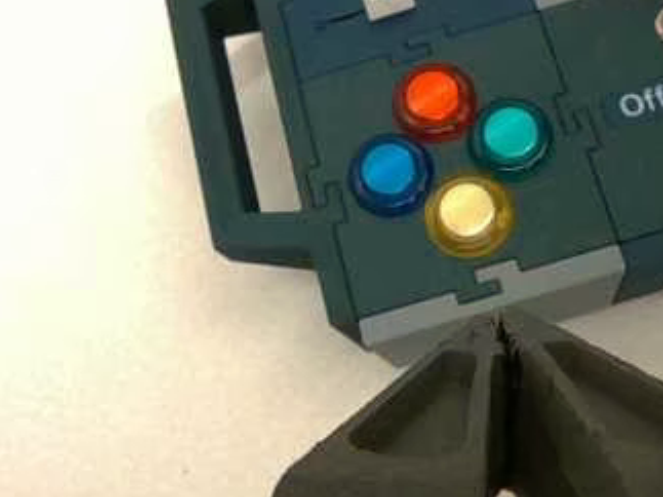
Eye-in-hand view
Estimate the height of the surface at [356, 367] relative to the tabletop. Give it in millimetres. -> 0 millimeters.
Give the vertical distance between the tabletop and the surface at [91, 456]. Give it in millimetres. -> 0 millimeters.
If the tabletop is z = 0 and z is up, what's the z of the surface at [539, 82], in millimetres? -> 86 millimeters.
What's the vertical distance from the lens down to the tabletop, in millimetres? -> 405 millimeters.
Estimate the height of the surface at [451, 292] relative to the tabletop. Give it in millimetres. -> 86 millimeters.
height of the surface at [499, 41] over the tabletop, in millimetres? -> 86 millimeters.
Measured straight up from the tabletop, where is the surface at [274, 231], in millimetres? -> 85 millimeters.
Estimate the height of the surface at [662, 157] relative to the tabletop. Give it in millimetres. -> 86 millimeters.
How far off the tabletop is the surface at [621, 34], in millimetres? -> 85 millimeters.
